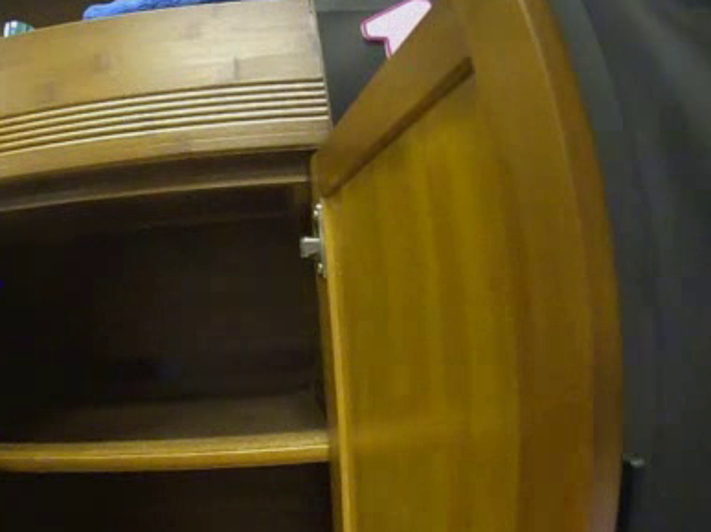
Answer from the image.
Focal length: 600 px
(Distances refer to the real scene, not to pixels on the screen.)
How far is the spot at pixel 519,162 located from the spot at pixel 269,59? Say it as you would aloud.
Three hundred forty-one millimetres

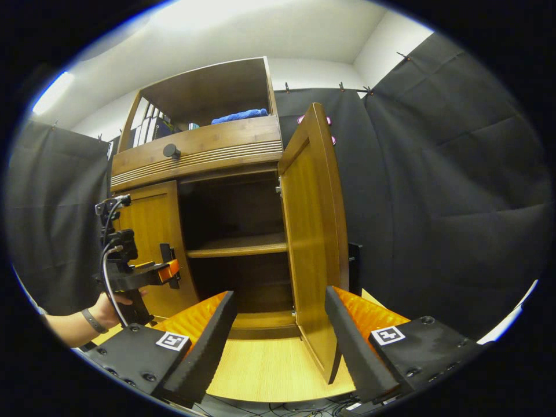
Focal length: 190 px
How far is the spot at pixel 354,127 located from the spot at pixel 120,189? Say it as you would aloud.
One thousand two hundred ninety-five millimetres

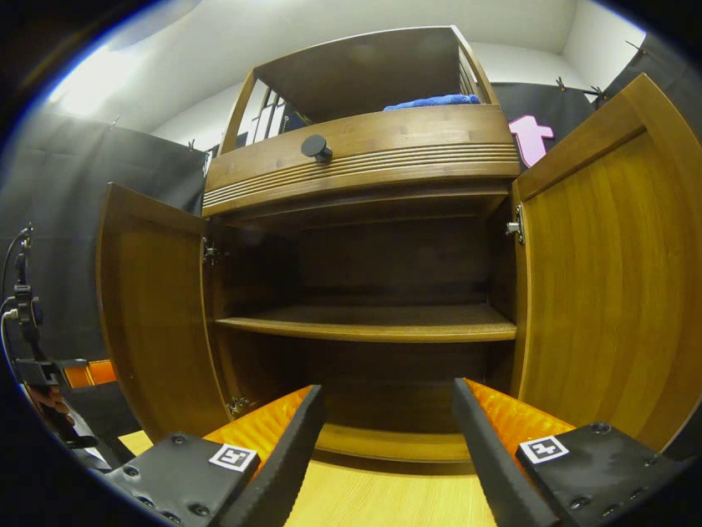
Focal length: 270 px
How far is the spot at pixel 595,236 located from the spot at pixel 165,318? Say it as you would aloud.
Six hundred thirteen millimetres

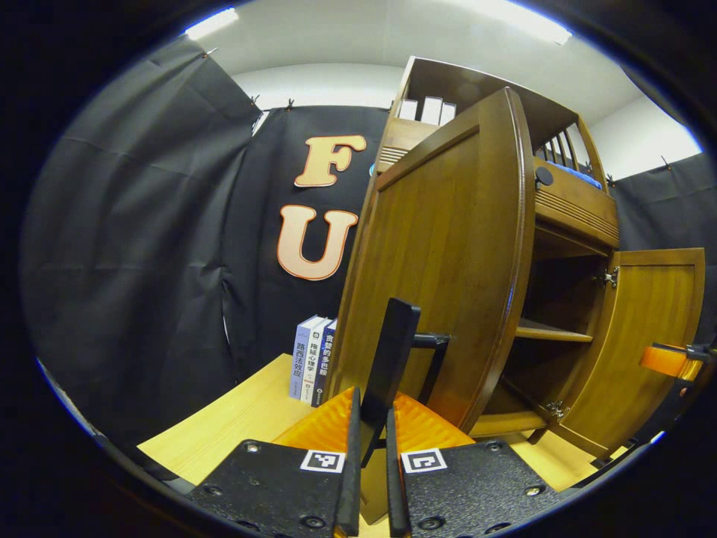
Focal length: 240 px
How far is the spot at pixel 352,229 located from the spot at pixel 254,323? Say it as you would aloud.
Six hundred sixty-six millimetres

